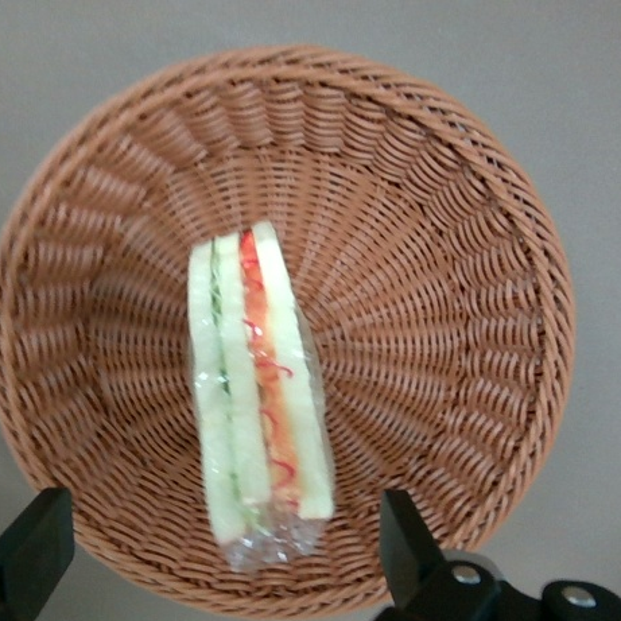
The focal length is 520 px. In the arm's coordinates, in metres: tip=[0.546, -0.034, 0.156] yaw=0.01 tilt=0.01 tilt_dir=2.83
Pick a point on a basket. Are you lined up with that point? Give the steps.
Basket: at (425, 256)
Spot straight below the gripper: (238, 447)
Error right in the image ≈ 0.098 m
Error up in the image ≈ 0.071 m
Image right, in the arm's axes = (cos(yaw), sin(yaw)) = (cos(0.01), sin(0.01)) = (1.000, 0.010)
Image up, in the arm's axes = (-sin(yaw), cos(yaw)) = (-0.010, 1.000)
Move = error right × image right + error up × image up = 0.098 × (1.000, 0.010) + 0.071 × (-0.010, 1.000) = (0.097, 0.072) m
New position = tip + move = (0.546, -0.034) + (0.097, 0.072) = (0.643, 0.038) m
Length of the move = √(0.097² + 0.072²) = 0.121 m
Lined up (within 0.02 m)? 0.121 ≥ 0.02, so no
